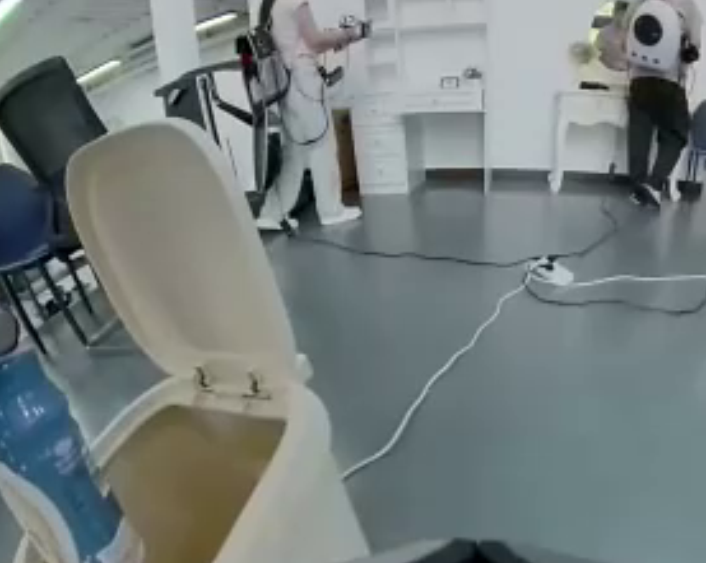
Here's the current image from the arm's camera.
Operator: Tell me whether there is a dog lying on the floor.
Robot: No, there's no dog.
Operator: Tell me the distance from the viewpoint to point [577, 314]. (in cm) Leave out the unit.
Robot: 108.1
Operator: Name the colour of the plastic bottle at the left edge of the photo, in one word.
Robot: Blue
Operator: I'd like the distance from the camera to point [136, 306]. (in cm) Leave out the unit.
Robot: 36.6
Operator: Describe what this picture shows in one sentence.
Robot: An open cream bin stands in the foreground of a room with a grey floor, trailing cables, white furniture along the far wall and two people standing near it.
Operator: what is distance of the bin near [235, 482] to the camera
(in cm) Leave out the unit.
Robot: 41.1
